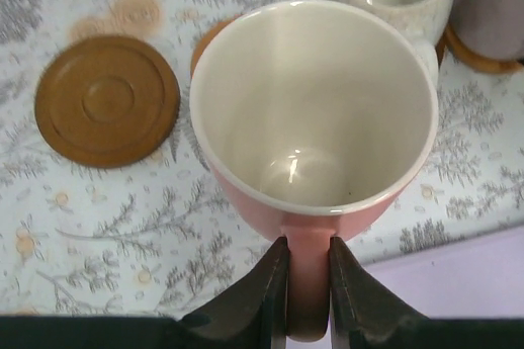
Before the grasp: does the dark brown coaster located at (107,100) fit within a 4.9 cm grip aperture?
No.
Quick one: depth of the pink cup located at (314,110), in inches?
Around 7.4 in.
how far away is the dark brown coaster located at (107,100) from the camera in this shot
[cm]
Around 30.5 cm.
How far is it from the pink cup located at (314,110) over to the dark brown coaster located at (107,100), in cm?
Around 20.4 cm.
